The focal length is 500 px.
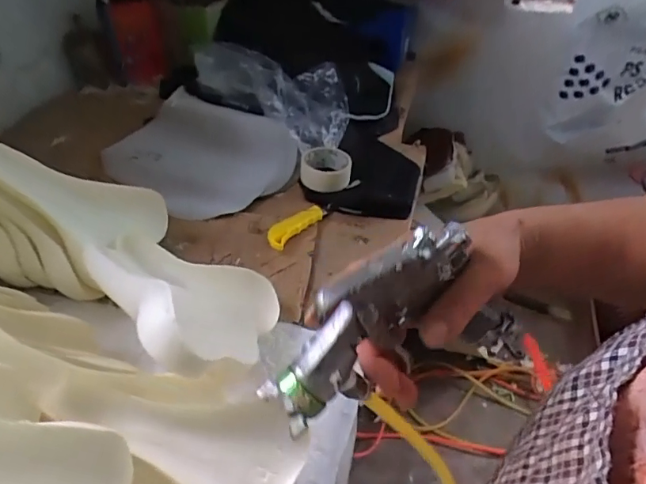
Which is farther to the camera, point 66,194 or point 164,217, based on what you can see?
point 164,217

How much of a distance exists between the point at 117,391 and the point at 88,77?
3.087ft

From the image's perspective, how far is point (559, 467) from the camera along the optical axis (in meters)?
0.23

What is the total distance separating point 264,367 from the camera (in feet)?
2.11

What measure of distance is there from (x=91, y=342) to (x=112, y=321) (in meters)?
0.07

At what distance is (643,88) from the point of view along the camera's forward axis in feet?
4.09

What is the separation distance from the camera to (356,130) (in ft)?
3.34

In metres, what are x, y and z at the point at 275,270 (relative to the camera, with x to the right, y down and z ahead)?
(-0.072, 0.043, 0.748)

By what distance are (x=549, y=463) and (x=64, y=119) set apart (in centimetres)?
107.1

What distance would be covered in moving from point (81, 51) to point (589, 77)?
1.20 meters

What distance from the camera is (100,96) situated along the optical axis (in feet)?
3.61

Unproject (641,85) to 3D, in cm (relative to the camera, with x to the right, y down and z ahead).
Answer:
(79.6, -39.1, 124.3)

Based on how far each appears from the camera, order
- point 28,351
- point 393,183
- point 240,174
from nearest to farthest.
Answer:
1. point 28,351
2. point 393,183
3. point 240,174

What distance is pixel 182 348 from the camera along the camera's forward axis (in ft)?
1.59

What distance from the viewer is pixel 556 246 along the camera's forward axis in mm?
346

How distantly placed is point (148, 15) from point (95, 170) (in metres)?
0.34

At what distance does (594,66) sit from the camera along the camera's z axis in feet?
3.90

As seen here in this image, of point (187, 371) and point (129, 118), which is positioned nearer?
point (187, 371)

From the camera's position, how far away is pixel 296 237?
2.630ft

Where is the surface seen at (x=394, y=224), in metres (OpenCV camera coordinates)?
(0.123, -0.029, 0.852)

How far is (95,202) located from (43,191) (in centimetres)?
6.4

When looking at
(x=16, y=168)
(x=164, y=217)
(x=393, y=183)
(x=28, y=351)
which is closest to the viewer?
(x=28, y=351)

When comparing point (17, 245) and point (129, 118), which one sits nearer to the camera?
point (17, 245)
